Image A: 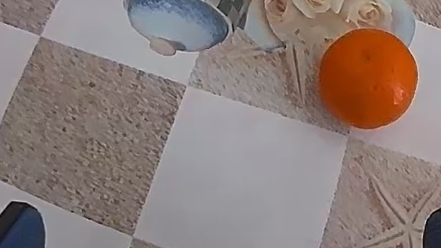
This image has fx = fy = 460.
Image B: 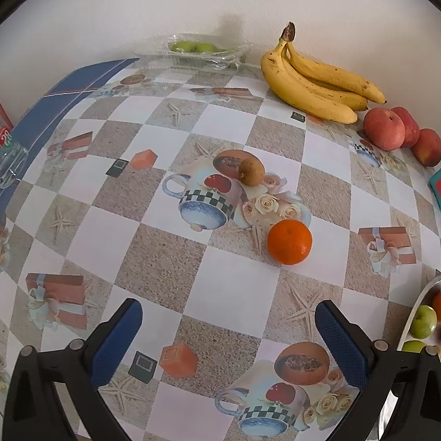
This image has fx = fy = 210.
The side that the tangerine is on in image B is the right.
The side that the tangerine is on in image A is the right.
